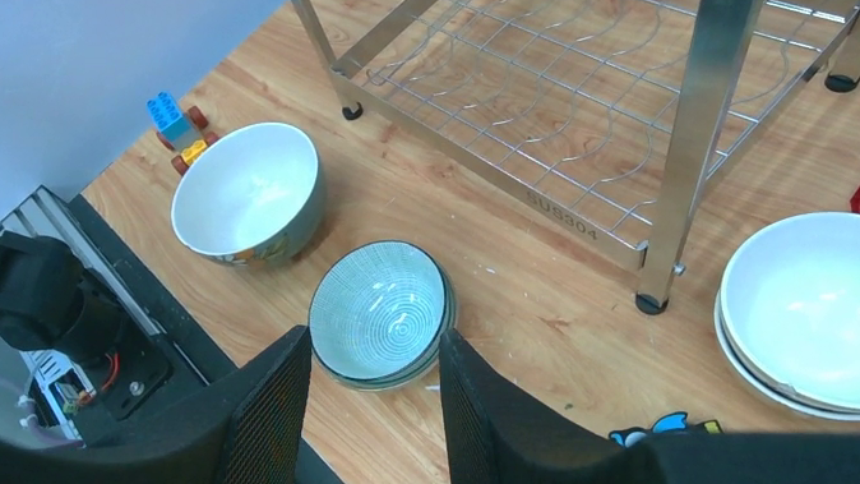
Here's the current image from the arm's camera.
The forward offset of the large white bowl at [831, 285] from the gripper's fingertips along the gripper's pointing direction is 12.8 centimeters.
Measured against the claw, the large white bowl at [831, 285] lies right.
